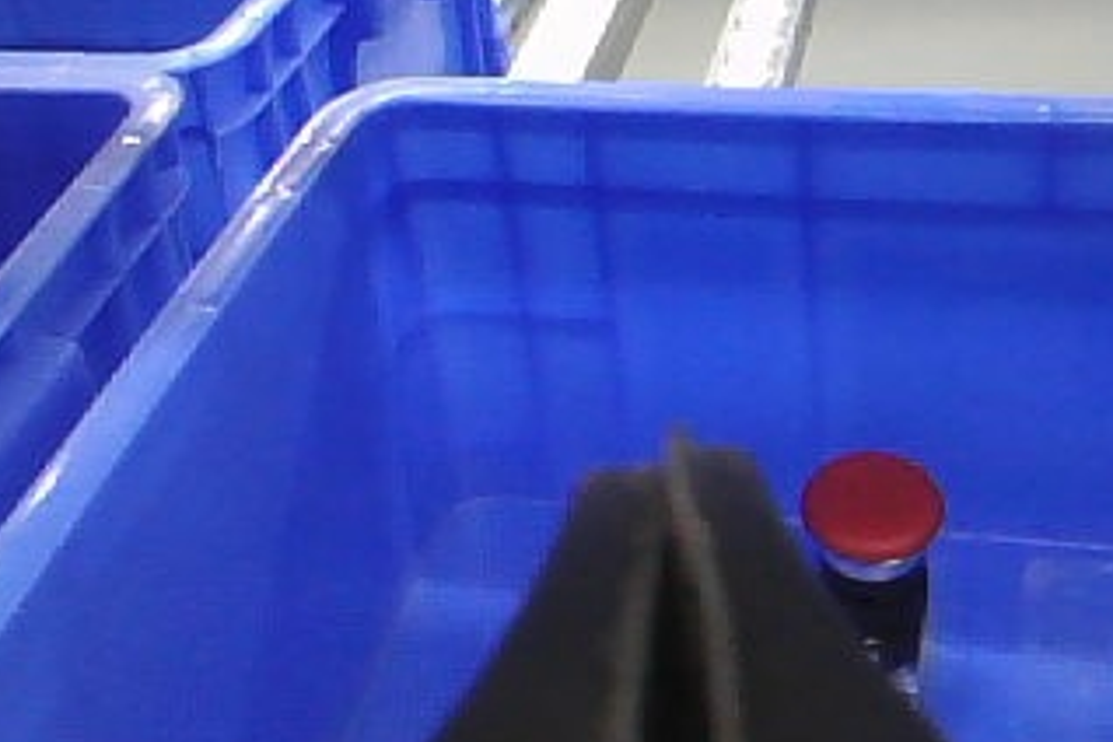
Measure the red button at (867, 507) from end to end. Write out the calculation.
Actual size ≈ 3.8 cm
Edges: (803, 507), (943, 507)
Size in pixels = 943 − 803 = 140 px
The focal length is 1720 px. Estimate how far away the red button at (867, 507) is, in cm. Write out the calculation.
Distance = focal length × actual size / size in pixels = 1720 × 3.8 / 140 = 46.7 cm
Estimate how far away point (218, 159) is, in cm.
56.2
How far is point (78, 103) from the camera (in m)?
0.54
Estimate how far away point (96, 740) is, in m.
0.37
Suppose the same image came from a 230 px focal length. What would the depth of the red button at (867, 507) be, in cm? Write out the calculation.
Distance = focal length × actual size / size in pixels = 230 × 3.8 / 140 = 6.2 cm
